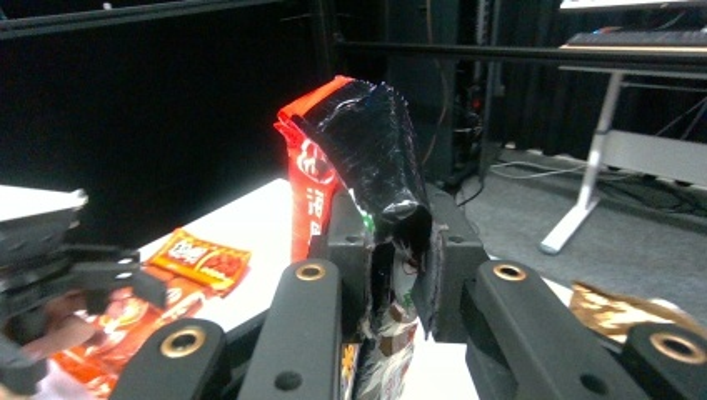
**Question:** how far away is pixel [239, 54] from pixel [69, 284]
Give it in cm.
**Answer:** 120.6 centimeters

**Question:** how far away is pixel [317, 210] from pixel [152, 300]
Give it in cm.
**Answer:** 23.4 centimeters

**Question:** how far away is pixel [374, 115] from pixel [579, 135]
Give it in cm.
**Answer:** 222.5 centimeters

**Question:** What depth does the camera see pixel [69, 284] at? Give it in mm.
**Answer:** 278 millimeters

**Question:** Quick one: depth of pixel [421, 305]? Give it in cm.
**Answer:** 9.0 centimeters

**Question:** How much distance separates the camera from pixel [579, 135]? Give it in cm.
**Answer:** 195.3 centimeters

